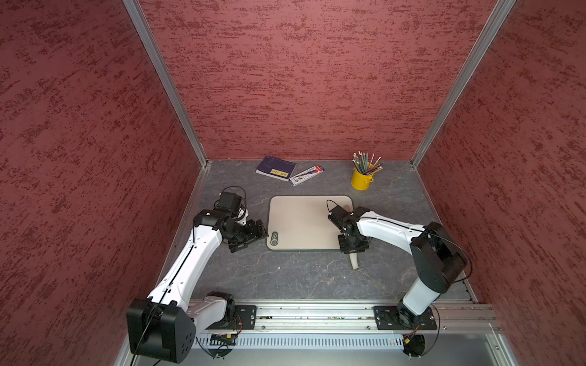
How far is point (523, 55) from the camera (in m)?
0.67
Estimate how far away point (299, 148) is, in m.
1.21
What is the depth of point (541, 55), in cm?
61.9
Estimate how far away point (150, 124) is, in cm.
83.0
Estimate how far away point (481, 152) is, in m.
0.82
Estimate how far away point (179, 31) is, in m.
0.78
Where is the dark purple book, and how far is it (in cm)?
(273, 168), 118.7 cm
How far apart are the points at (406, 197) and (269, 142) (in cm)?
74.6
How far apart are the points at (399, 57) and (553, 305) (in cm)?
89.6
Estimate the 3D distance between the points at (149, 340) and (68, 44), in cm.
69.7
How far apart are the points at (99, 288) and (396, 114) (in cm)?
126.4
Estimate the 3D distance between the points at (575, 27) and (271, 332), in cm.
118.4
